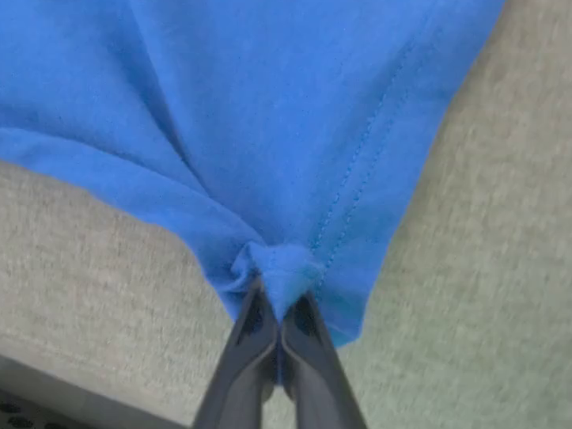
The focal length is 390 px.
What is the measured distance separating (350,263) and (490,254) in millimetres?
41

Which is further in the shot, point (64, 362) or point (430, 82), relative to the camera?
point (64, 362)

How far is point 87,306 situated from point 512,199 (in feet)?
0.47

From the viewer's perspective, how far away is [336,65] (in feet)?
0.39

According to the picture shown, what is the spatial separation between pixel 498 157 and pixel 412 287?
1.79 inches

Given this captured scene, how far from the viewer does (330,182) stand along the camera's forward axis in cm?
12.0

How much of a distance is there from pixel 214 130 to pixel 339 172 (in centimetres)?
4.2

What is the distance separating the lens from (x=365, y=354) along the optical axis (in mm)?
120

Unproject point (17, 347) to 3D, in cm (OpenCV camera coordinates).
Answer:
(-10.1, 5.0, 14.0)

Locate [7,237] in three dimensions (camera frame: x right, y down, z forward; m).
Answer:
(-0.100, 0.008, 0.137)

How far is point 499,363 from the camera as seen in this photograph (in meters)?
0.11

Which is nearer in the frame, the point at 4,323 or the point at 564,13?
the point at 564,13

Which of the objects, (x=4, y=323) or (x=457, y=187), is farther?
(x=4, y=323)

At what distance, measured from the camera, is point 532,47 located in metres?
0.11

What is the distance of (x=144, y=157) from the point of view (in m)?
0.13

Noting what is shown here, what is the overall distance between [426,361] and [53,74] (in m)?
0.15

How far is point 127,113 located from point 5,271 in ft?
0.24

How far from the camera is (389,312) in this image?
119mm

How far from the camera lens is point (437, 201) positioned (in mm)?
116

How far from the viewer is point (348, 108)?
0.389 ft

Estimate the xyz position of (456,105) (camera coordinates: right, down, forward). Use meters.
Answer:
(0.050, -0.032, 0.116)
